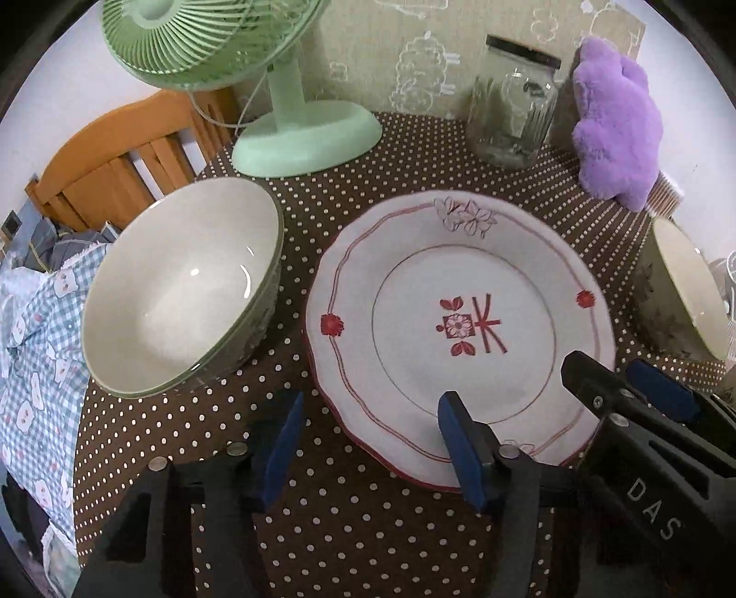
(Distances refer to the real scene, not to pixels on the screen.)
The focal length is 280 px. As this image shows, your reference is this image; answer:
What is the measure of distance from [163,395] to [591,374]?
0.756ft

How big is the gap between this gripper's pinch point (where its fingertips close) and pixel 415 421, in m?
0.024

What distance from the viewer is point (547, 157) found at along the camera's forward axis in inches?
10.15

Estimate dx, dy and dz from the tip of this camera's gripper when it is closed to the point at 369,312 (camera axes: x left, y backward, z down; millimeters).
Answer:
(1, -21, -39)

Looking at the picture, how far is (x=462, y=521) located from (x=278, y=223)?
16.4cm

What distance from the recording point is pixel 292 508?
0.116m

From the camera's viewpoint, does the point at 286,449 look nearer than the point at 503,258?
Yes

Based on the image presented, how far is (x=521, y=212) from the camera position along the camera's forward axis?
0.526ft

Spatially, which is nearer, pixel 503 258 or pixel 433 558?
pixel 433 558

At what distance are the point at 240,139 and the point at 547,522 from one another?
42.2 centimetres

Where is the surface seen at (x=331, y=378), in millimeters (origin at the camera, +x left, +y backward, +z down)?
(17, -116, 24)

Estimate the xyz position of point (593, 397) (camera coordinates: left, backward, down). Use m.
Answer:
(-0.085, -0.081, 0.029)

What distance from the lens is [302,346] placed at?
156mm

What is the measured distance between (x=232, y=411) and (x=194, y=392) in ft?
0.098

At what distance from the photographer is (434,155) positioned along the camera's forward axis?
24.3 centimetres

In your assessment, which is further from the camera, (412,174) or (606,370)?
(412,174)

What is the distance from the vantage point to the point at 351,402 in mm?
112

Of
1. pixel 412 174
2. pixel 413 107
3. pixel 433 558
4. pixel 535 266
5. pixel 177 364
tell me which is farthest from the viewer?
pixel 413 107

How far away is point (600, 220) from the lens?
8.20 inches

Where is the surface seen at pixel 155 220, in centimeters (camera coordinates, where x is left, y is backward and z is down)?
(12.8, -12.4, -6.0)

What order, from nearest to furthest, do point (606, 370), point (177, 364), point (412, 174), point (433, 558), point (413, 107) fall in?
point (606, 370) < point (433, 558) < point (177, 364) < point (412, 174) < point (413, 107)

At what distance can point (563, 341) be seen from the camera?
5.53 inches

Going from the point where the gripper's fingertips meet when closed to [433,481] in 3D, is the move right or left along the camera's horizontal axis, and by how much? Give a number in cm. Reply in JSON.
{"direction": "right", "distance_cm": 2.4}

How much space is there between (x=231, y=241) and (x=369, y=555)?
0.181 meters

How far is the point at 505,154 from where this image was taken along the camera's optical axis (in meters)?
0.216

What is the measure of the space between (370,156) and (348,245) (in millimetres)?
151

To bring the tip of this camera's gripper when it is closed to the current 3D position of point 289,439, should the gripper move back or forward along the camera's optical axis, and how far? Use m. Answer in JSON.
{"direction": "back", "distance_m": 0.043}
